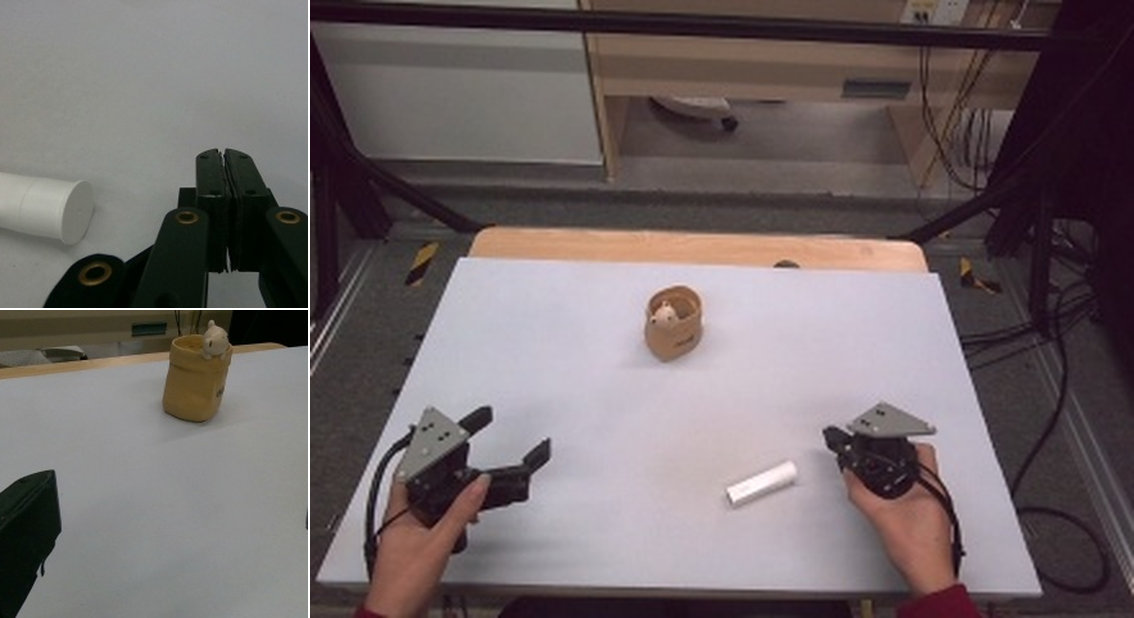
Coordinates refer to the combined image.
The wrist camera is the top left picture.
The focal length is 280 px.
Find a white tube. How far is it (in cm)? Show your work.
Position in the image: (8, 203)
Edges: (4, 228), (11, 175)
Apparent span = √((11 - 4)² + (228 - 175)²) = 53 px
Physical span ≈ 2.2 cm
Distance = focal length · physical span / apparent span = 280 · 2.2 / 53 = 11.6 cm
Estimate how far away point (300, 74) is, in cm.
18.7
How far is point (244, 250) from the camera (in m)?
0.076
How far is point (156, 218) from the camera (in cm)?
12.9
